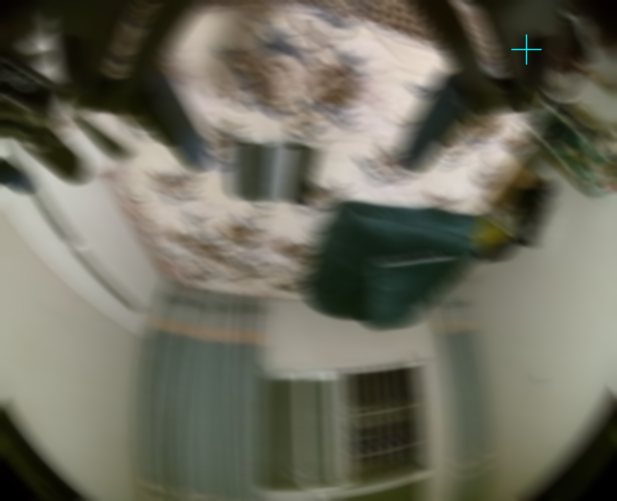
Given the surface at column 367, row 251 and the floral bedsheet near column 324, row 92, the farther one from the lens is the surface at column 367, row 251.
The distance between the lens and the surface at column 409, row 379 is 168.9 centimeters.
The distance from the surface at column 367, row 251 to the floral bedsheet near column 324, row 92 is 65.5 centimeters.
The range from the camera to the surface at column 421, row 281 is 103.1 centimeters.
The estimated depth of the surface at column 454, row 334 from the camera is 160.2 centimeters.
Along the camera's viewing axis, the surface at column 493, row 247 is 135.0 centimeters out.
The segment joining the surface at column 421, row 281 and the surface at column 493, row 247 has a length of 93.7 centimeters.
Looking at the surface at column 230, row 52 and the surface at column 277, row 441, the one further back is the surface at column 277, row 441.
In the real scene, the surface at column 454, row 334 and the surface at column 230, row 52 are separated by 232.7 centimeters, point to point.
